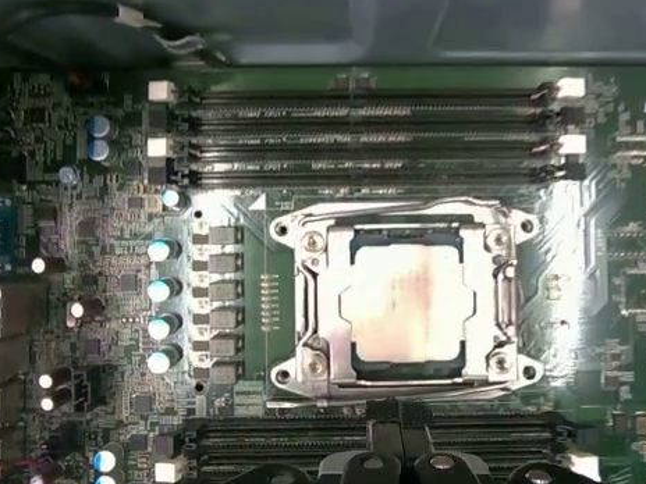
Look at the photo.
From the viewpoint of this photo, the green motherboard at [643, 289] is 208 millimeters away.
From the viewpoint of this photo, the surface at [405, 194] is 212 millimeters away.
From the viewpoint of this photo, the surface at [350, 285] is 209 millimeters away.
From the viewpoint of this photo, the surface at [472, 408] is 213 millimeters away.
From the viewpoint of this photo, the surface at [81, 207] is 222 millimeters away.
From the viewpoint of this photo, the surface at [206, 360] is 218 millimeters away.
